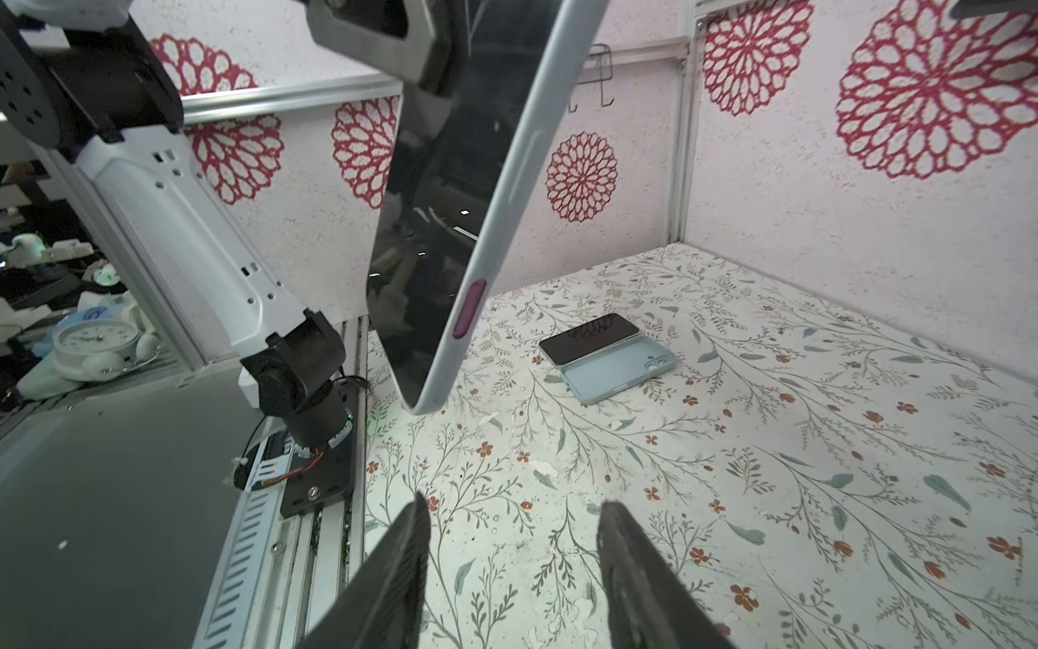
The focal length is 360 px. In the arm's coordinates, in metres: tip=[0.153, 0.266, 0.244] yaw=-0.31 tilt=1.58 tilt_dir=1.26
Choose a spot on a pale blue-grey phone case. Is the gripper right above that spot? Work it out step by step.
Pale blue-grey phone case: pixel (611, 370)
Where the gripper would land: below the picture
Gap right in the picture: about 0.099 m
Gap up in the picture: about 0.355 m
Picture right, in the arm's axes = (cos(yaw), sin(yaw)) = (cos(-0.31), sin(-0.31)) = (0.952, -0.305)
Picture up, in the arm's axes = (-sin(yaw), cos(yaw)) = (0.305, 0.952)
Move = gap right * picture right + gap up * picture up = 0.099 * (0.952, -0.305) + 0.355 * (0.305, 0.952) = (0.203, 0.308) m
New position = tip + move = (0.153, 0.266) + (0.203, 0.308) = (0.356, 0.574) m
Distance to move = sqrt(0.203^2 + 0.308^2) = 0.369 m
Lined up (within 0.02 m)? 0.369 >= 0.02, so no
